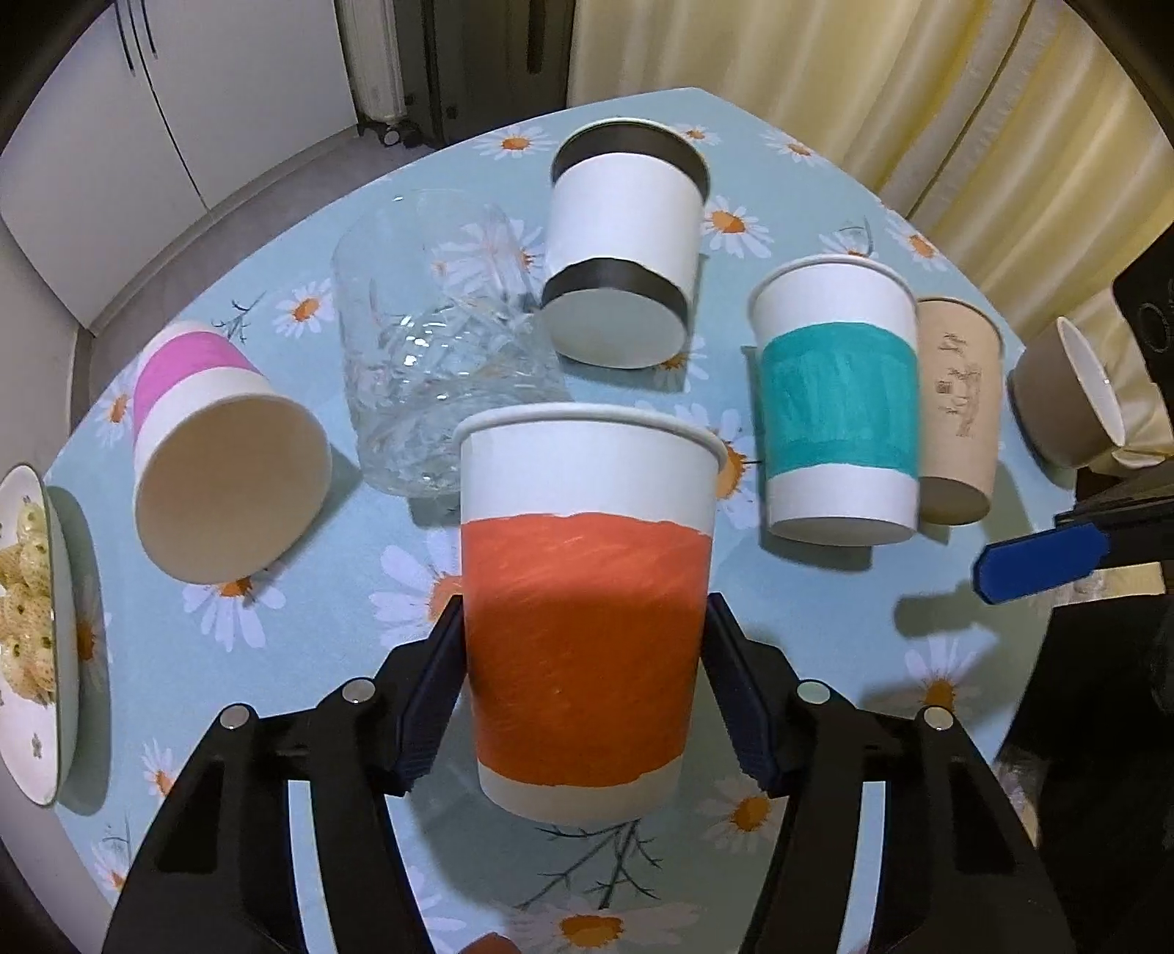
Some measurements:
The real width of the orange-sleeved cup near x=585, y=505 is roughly 53mm.
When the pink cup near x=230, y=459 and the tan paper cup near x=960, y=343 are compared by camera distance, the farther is the tan paper cup.
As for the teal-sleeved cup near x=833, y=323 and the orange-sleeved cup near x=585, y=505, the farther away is the teal-sleeved cup.
